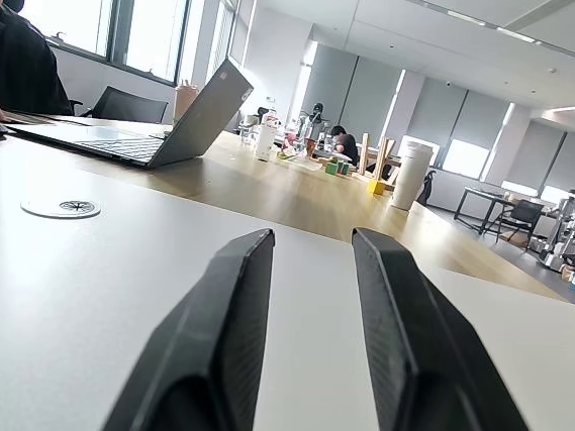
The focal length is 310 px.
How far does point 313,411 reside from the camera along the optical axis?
0.510 feet

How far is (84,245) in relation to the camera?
0.258 metres

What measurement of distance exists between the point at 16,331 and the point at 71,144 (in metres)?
0.532

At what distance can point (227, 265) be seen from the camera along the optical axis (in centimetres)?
7.1

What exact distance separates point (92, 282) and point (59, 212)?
13.0 centimetres

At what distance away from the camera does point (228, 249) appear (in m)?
0.081

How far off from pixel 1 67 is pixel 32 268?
97.6cm

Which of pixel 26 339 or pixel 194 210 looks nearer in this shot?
pixel 26 339

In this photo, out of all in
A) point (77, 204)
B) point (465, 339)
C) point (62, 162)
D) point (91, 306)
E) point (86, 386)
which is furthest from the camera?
point (62, 162)

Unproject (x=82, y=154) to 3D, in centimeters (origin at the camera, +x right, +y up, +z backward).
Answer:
(-34.8, 10.2, -54.9)

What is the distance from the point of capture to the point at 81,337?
0.544 ft

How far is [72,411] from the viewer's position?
127 millimetres

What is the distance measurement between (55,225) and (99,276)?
9.3cm

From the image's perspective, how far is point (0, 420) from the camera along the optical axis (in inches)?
4.56

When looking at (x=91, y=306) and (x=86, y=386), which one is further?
(x=91, y=306)

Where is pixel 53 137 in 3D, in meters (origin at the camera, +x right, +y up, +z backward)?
(-0.424, 0.140, -0.588)

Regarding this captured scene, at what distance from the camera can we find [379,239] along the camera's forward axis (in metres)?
0.084

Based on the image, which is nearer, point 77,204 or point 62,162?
point 77,204

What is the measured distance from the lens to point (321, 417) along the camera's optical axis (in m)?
0.153

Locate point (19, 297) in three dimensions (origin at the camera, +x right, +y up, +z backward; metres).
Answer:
(-0.154, -0.047, -0.183)

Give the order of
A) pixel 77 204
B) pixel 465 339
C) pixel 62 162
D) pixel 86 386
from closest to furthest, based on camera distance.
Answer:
1. pixel 465 339
2. pixel 86 386
3. pixel 77 204
4. pixel 62 162

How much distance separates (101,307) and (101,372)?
2.15 inches
